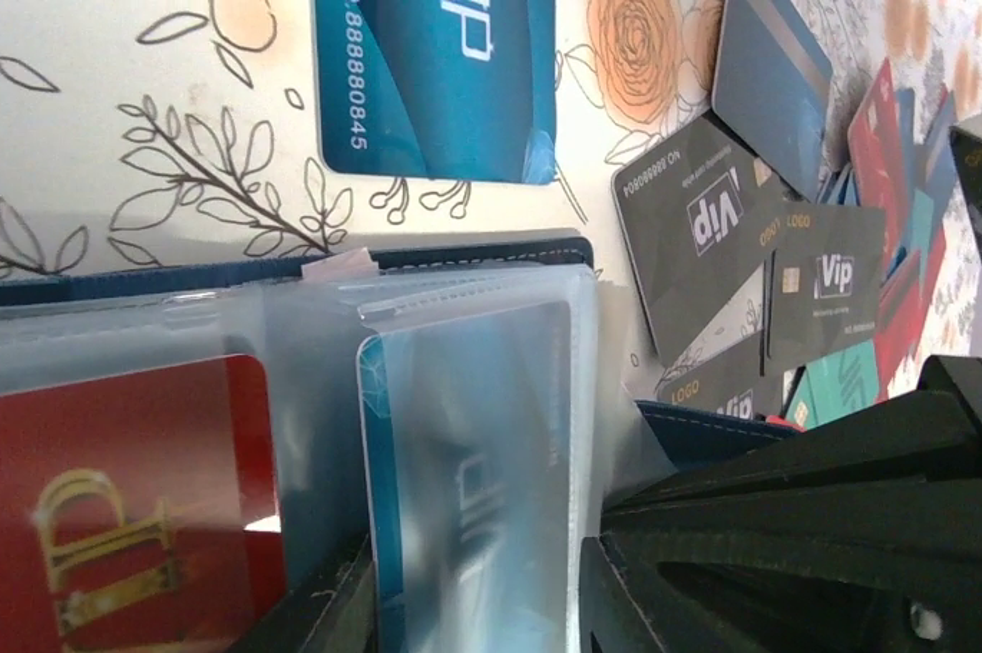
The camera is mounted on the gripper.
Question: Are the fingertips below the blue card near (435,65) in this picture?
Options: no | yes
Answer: yes

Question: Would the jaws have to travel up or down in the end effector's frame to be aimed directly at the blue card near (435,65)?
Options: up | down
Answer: up

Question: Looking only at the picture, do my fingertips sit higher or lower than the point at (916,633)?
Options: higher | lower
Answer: higher

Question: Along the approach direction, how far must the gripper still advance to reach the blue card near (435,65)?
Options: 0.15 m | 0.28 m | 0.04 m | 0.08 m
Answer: 0.04 m

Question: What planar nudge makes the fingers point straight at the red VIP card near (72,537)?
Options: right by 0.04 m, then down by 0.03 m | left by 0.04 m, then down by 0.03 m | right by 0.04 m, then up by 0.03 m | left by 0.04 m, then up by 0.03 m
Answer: left by 0.04 m, then up by 0.03 m

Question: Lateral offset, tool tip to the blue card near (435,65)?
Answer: Left by 0.01 m

